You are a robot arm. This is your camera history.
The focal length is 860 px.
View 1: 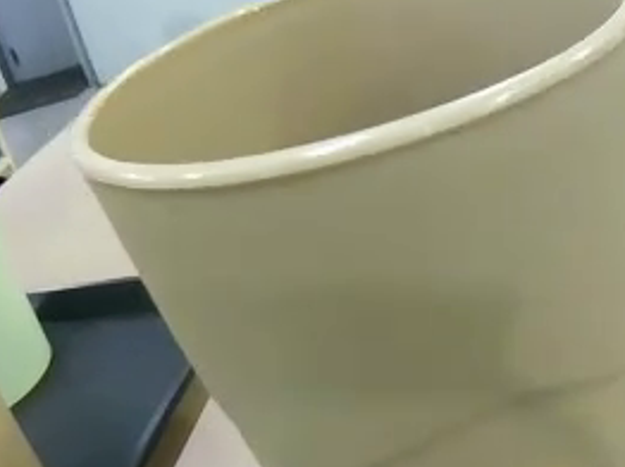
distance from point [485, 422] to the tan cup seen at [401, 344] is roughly 2 cm
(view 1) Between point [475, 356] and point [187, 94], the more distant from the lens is point [187, 94].
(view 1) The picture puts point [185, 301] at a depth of 11 cm.
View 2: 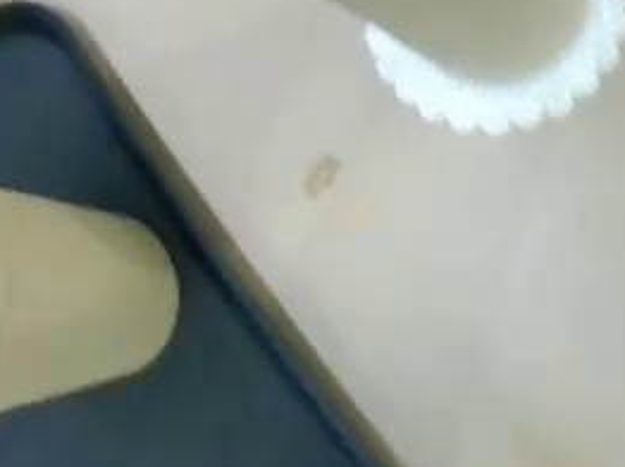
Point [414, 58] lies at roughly 31 cm from the camera.
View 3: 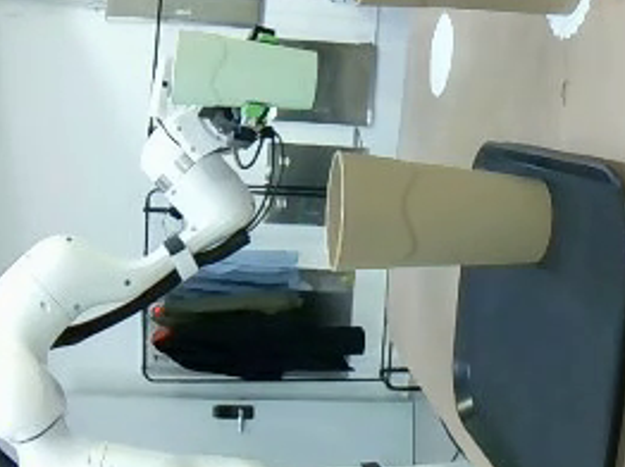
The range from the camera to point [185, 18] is 420 cm.
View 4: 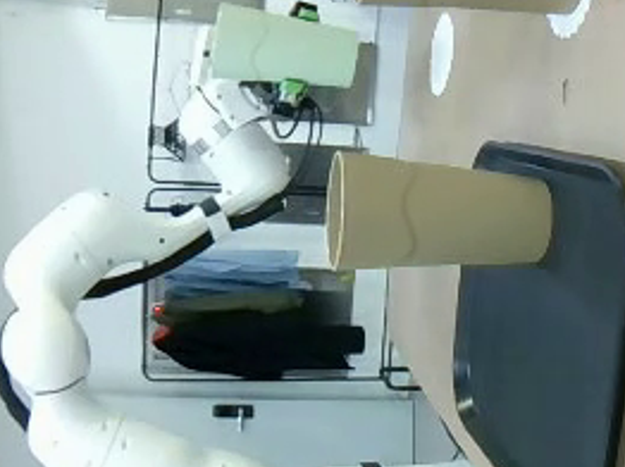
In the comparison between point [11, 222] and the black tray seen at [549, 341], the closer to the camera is the black tray seen at [549, 341].
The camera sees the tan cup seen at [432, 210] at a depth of 59 cm.
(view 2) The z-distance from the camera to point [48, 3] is 38 cm.
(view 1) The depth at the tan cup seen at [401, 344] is 10 cm.
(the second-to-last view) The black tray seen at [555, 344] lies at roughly 59 cm from the camera.
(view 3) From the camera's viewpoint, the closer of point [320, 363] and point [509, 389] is point [509, 389].
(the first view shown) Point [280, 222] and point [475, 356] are 3 cm apart.
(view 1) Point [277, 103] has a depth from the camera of 16 cm.
